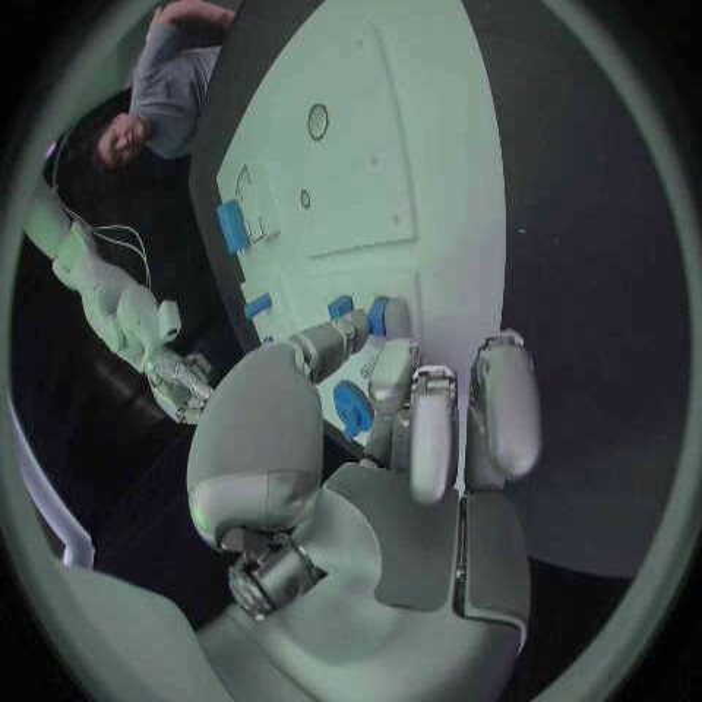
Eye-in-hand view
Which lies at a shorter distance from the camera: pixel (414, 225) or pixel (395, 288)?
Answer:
Pixel (414, 225) is nearer the lens.
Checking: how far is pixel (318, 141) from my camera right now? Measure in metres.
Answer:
Around 0.111 metres.
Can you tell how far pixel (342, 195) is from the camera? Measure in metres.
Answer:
Around 0.120 metres.
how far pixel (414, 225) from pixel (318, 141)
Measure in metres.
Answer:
Best guess: 0.088 metres.
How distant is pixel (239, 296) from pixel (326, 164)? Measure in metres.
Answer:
Somewhere around 0.351 metres.
